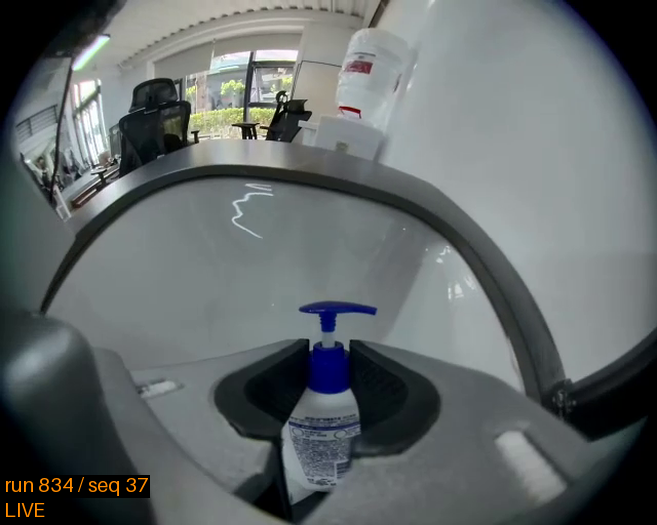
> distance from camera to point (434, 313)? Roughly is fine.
~12 centimetres
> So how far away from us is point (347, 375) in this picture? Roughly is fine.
~9 centimetres
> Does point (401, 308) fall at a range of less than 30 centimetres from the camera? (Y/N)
Y
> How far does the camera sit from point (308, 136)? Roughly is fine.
~105 centimetres
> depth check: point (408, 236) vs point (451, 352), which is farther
point (408, 236)
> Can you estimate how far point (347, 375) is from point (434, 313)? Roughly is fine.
~9 centimetres
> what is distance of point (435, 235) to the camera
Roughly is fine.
~13 centimetres
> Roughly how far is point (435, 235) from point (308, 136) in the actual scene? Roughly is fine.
~140 centimetres
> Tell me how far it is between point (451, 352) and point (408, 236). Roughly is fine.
~11 centimetres
